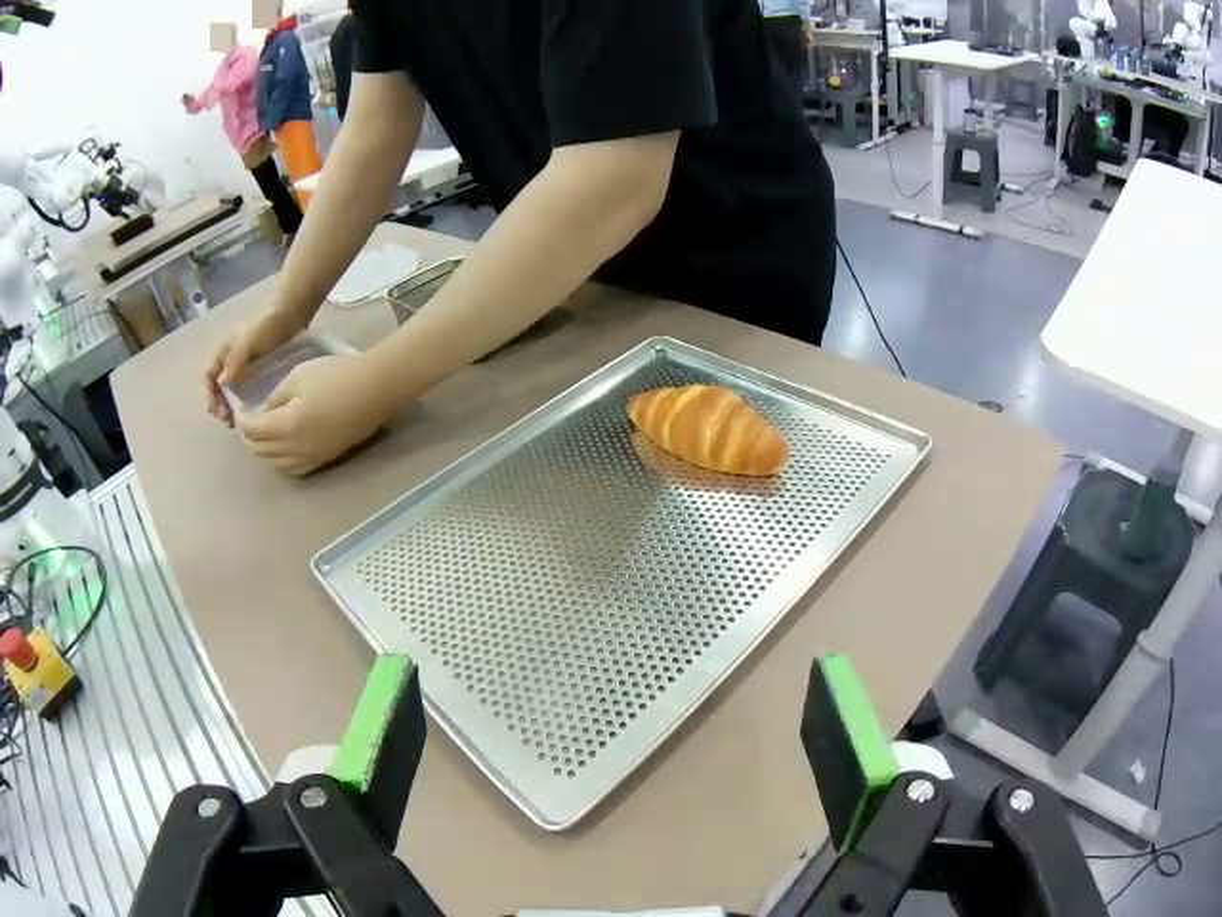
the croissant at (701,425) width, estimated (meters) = 0.064
